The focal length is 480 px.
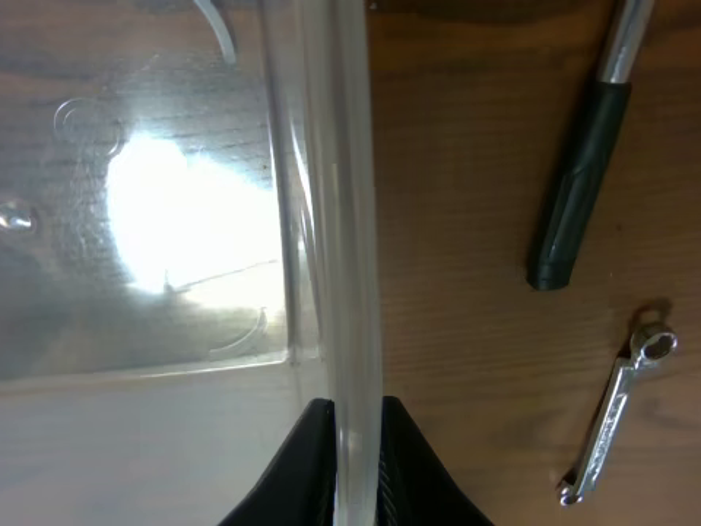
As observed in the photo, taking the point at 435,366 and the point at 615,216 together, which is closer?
the point at 615,216

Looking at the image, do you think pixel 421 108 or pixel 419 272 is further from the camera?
pixel 419 272

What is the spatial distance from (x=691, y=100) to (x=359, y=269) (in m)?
0.128

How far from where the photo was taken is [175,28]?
4.99 inches

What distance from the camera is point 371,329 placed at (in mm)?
205

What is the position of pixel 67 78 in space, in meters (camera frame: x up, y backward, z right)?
(0.052, -0.131, -0.079)

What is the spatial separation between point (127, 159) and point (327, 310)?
9.3 cm

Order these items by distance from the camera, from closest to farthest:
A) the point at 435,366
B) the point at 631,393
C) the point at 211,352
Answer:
the point at 211,352 → the point at 435,366 → the point at 631,393

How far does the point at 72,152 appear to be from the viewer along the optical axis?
5.62 inches

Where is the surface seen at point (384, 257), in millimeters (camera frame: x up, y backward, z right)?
(2, -182, 13)

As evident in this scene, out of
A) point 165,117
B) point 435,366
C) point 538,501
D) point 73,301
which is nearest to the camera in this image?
point 165,117

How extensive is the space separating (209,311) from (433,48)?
0.124 meters

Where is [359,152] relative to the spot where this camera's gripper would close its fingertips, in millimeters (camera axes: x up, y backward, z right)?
(71, -61, 4)

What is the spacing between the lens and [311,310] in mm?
194

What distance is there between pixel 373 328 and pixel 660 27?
0.474ft

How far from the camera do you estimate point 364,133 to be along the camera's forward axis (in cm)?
15.3

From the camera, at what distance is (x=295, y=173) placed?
0.516 ft

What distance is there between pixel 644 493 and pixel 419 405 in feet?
0.716

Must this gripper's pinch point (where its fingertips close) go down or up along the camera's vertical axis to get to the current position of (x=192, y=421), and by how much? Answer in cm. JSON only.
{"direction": "down", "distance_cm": 4.2}

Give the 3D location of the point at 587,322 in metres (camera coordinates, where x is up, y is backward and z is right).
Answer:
(-0.027, -0.219, 0.110)

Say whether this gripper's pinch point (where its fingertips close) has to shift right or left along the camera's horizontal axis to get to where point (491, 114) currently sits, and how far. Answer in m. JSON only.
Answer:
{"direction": "right", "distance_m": 0.047}

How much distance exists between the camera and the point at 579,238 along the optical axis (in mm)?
175

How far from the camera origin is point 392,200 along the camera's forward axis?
0.551 feet

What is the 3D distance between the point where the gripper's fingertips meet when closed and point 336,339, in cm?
11.2

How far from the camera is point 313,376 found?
0.216 metres
